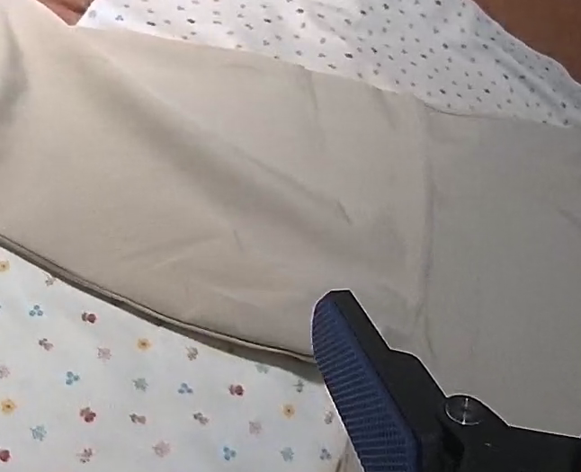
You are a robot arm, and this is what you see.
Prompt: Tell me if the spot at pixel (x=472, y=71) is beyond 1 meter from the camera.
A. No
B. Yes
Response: A

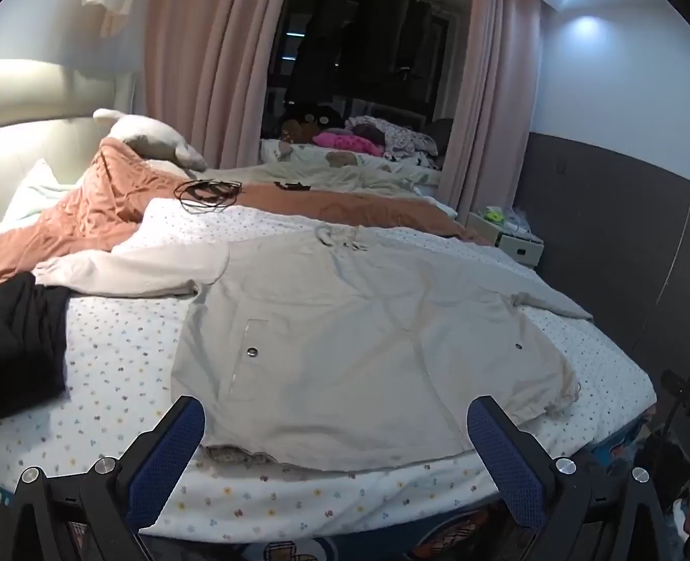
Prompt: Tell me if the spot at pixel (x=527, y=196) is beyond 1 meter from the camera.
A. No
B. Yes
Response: B

